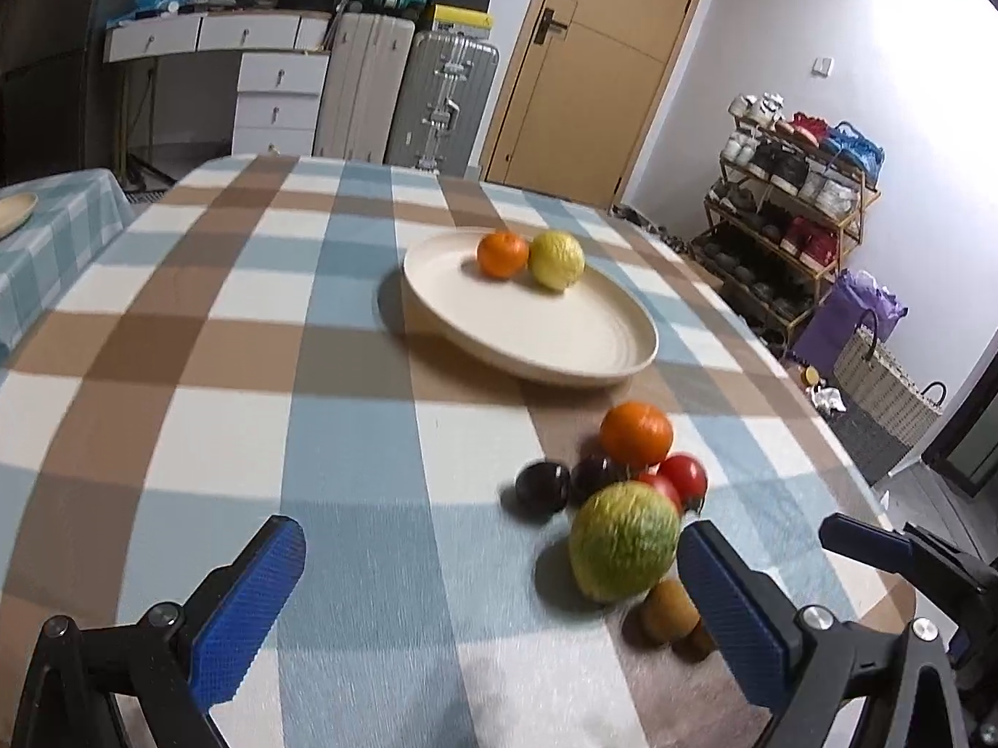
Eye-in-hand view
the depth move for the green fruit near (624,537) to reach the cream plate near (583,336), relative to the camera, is farther
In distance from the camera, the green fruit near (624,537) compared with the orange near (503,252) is closer.
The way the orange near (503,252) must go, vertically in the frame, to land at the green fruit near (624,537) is down.
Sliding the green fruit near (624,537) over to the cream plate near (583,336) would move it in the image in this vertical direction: up.
